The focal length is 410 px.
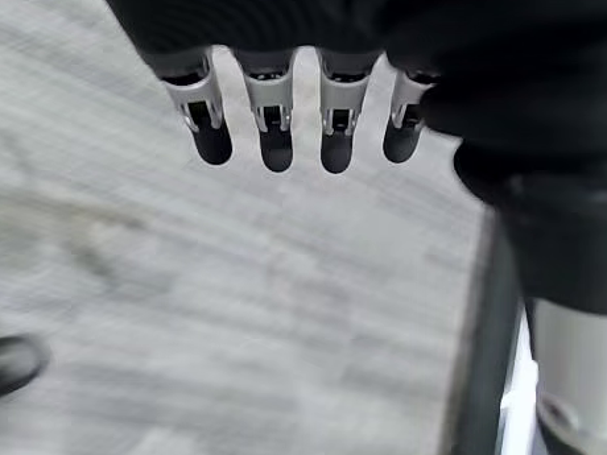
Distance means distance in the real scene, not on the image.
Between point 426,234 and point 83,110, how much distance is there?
1.959 ft

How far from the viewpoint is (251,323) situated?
2.093ft

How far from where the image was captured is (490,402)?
2.222 feet

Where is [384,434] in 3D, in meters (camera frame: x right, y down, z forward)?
(0.145, 0.370, 0.705)

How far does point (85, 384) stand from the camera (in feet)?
1.797

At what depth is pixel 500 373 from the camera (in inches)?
26.66

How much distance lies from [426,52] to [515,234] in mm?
30

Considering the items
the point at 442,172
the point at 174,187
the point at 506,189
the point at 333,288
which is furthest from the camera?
the point at 442,172

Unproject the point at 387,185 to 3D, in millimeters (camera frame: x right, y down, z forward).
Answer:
(157, -79, 769)

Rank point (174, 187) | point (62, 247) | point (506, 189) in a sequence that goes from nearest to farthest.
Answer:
point (506, 189), point (62, 247), point (174, 187)

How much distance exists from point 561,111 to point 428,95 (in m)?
0.027

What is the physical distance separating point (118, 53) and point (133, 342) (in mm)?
406

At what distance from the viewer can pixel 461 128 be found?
62 millimetres

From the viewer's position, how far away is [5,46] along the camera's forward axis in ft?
1.893

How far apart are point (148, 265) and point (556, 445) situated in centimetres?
58.4

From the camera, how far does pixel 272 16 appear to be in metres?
0.083

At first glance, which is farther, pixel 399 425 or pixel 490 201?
pixel 399 425

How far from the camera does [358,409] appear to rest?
2.266 feet

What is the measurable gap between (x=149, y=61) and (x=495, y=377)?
2.463 feet

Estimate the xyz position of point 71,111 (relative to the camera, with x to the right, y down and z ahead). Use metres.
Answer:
(-0.308, -0.154, 0.592)

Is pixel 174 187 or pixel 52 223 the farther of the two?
pixel 174 187

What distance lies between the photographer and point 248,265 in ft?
2.131

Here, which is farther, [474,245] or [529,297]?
[474,245]
